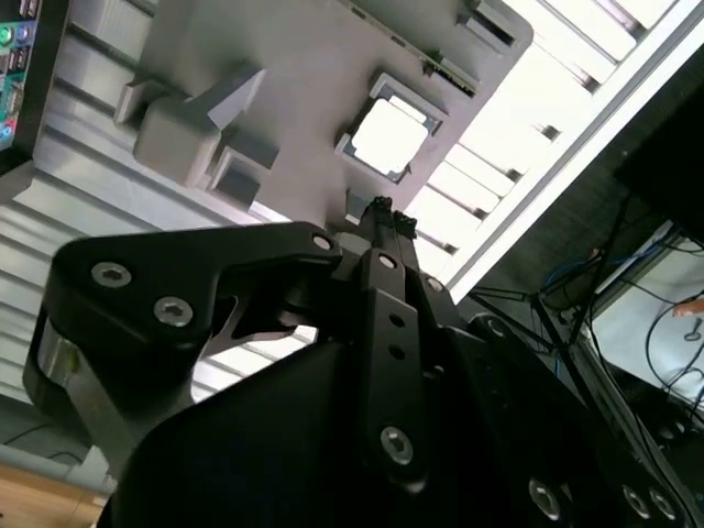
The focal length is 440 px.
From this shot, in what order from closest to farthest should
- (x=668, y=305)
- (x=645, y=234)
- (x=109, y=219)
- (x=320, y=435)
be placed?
1. (x=320, y=435)
2. (x=109, y=219)
3. (x=645, y=234)
4. (x=668, y=305)

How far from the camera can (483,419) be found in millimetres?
77

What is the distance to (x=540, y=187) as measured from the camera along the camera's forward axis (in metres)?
0.35

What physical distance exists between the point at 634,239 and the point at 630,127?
0.992ft

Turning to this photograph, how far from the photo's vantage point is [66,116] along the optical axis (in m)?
0.32

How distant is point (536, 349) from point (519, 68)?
3.412 feet

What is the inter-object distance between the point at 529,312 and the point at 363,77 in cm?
125.1

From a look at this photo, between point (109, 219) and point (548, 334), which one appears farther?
point (548, 334)

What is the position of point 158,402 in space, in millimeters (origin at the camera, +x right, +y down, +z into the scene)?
(-30, 22, 68)

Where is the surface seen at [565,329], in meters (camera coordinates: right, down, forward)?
(0.631, 0.197, 1.270)

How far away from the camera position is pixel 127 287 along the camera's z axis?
2.86 inches

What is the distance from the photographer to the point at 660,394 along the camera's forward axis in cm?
159.8

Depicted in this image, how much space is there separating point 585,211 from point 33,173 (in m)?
1.34

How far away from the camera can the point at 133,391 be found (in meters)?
0.07

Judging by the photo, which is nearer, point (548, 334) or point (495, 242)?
point (495, 242)

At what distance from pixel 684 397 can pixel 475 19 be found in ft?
5.82

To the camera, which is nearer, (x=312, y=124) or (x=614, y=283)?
(x=312, y=124)

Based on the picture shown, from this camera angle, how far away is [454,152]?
13.05 inches

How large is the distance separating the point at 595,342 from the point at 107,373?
4.371ft

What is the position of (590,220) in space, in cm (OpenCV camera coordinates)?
(72.1, -12.5, 130.2)

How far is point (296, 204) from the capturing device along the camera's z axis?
1.146 ft

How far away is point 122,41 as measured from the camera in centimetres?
29.4

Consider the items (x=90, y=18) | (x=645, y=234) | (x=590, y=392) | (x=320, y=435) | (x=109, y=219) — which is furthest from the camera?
(x=645, y=234)
